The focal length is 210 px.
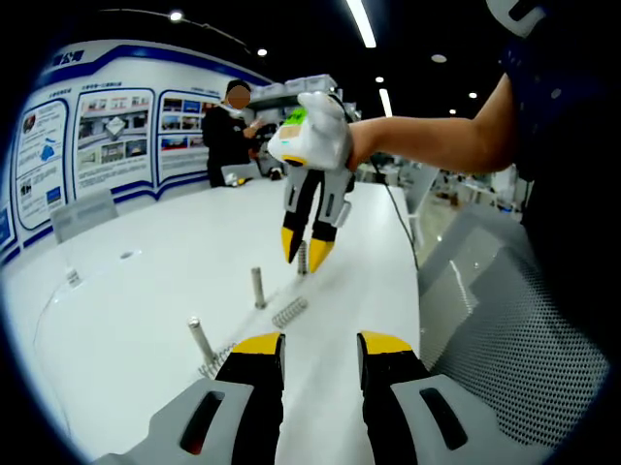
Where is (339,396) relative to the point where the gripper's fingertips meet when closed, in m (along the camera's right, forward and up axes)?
(0.017, 0.028, -0.085)

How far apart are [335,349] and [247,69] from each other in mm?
3558

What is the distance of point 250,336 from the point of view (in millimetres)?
206

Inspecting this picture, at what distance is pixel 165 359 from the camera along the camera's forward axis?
14.8 cm

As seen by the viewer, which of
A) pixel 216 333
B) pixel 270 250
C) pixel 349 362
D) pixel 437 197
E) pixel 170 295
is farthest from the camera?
pixel 437 197

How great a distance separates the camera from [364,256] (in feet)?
1.339

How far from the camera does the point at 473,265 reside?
0.770ft

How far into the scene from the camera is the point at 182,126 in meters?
1.714

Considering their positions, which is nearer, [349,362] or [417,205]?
[349,362]

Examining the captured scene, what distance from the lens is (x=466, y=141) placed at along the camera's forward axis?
0.215 metres

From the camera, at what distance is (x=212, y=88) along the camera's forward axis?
72.90 inches

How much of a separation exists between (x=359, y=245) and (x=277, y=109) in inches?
121.39

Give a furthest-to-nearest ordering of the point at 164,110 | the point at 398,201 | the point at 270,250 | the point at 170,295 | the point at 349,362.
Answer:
the point at 164,110, the point at 398,201, the point at 270,250, the point at 170,295, the point at 349,362

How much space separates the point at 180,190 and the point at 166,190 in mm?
201

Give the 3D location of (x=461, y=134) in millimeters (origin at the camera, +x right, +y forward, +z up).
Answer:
(208, 213, 149)

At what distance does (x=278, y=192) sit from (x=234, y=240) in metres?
0.640

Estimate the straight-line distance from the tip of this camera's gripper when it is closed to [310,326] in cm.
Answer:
12.3

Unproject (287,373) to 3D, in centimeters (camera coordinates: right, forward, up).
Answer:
(-2.8, 16.6, -13.1)

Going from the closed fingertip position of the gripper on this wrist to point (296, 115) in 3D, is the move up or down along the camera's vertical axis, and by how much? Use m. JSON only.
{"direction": "up", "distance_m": 0.178}

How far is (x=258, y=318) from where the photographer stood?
236 millimetres

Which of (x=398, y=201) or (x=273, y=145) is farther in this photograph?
(x=398, y=201)

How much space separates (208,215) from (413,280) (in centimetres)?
64.7

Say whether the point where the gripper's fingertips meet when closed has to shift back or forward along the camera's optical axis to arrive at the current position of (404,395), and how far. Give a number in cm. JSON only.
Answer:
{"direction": "back", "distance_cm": 6.8}

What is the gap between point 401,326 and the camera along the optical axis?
0.226m

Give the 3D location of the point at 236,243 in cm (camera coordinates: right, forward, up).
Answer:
(-17.9, 43.6, -1.4)

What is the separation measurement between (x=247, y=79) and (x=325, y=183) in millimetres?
3346

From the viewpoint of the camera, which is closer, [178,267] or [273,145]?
[273,145]
